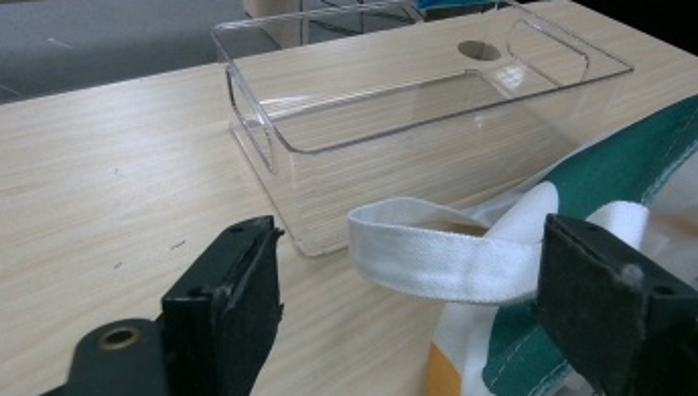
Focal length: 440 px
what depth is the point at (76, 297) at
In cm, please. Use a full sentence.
The camera is separated from the point at (76, 297) by 23.7 centimeters.
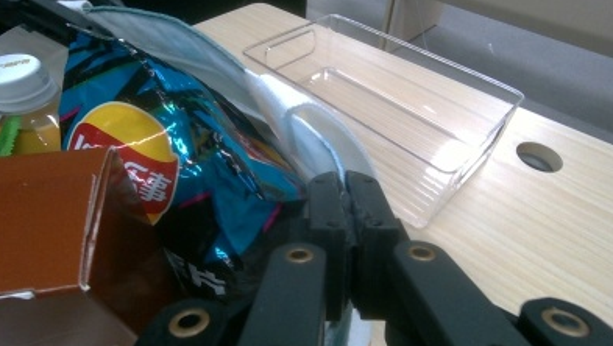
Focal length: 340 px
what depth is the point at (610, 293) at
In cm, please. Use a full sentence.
The camera is separated from the point at (610, 293) by 27.0 centimeters.
